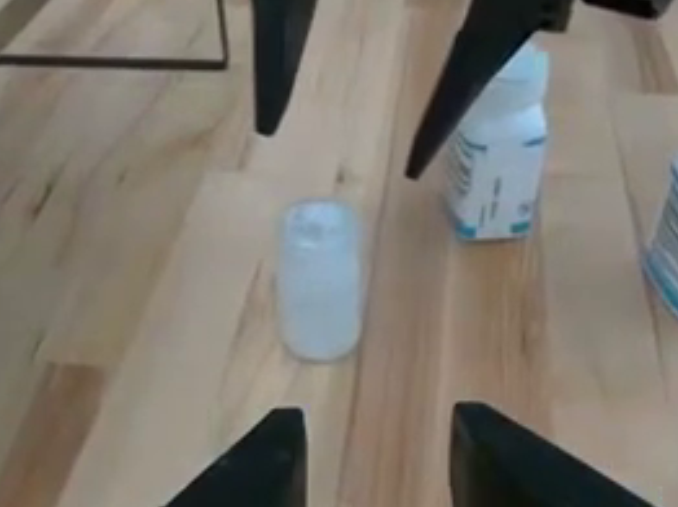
the pale translucent bottle at column 322, row 272 breadth (centimeters): 3
depth to the pale translucent bottle at column 322, row 272 (centimeters): 31
